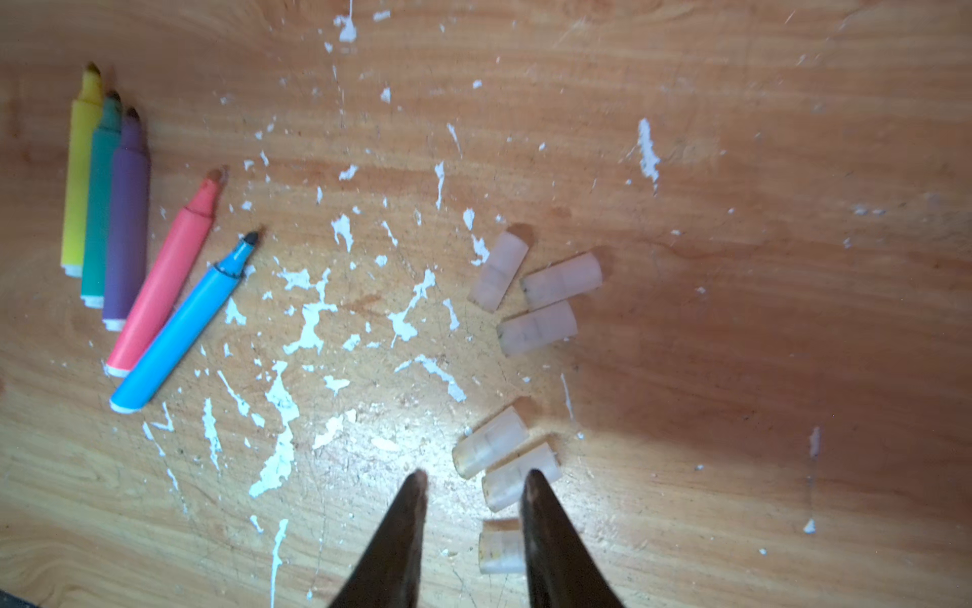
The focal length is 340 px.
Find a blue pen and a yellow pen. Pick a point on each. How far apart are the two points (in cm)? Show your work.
Blue pen: pixel (194, 315), depth ≈ 18.7 cm
Yellow pen: pixel (86, 106), depth ≈ 20.6 cm
Difference across the image ≈ 14.3 cm
Depth difference = 20.6 - 18.7 = 1.9 cm
Straight-line distance = sqrt(difference across the image^2 + depth difference^2) = sqrt(14.3^2 + 1.9^2) = 14.4 cm
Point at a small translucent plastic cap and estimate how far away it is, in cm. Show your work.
Position in the image: (497, 438)
Edges: (456, 467), (522, 421)
Size in pixels = sqrt((522 - 456)^2 + (467 - 421)^2) = 80 px
Real size ≈ 3.7 cm
Depth = focal length * real size / size in pixels = 340 * 3.7 / 80 = 15.7 cm
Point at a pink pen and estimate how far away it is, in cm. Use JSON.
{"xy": [157, 298], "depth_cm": 19.2}
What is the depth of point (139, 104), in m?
0.214
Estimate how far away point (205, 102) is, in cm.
20.6
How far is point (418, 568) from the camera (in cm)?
8.5
